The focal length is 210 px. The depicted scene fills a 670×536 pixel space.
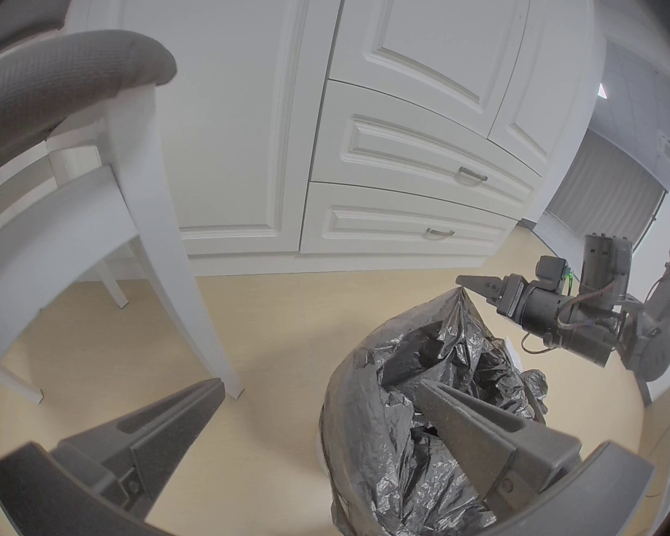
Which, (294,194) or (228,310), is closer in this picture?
(294,194)

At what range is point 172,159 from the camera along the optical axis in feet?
0.912

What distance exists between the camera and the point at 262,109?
0.277m

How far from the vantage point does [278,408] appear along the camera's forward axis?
0.318 m

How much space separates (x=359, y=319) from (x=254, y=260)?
0.975 ft

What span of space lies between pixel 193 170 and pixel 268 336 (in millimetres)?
357

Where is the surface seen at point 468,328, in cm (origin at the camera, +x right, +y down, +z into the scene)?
(15.9, 6.9, 21.9)

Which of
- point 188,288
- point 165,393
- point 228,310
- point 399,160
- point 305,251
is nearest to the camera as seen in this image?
point 188,288

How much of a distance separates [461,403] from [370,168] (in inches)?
16.44

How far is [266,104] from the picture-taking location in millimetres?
273

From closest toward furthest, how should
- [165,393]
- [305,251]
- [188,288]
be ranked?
1. [188,288]
2. [165,393]
3. [305,251]

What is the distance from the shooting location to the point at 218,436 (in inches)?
9.95

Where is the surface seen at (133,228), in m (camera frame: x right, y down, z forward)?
(-0.099, -0.021, 0.077)

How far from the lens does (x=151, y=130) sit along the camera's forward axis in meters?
0.064

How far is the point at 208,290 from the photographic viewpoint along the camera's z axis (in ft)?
1.526

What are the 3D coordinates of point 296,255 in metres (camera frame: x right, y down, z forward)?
(-0.098, -0.032, 0.523)

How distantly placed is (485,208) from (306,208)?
21.28 inches

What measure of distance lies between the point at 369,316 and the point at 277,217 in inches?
12.69

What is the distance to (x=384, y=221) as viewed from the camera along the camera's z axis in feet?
1.674

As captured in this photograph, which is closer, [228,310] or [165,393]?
[165,393]

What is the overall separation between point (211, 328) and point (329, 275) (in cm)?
43.1

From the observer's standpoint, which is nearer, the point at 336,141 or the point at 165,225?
the point at 165,225

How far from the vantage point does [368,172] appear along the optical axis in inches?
16.00
